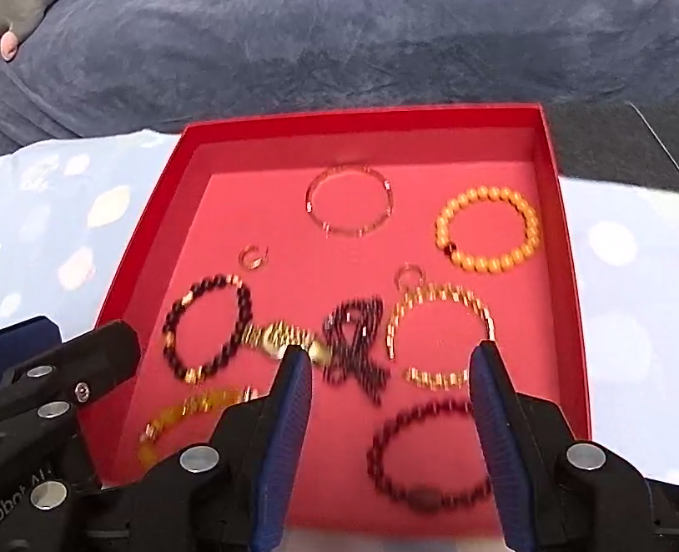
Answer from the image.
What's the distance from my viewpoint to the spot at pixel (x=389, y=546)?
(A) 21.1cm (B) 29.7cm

(A)

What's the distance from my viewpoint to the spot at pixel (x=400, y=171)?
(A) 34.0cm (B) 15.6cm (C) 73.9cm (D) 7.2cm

(A)

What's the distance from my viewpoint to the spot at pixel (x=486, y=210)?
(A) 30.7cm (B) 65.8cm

(A)

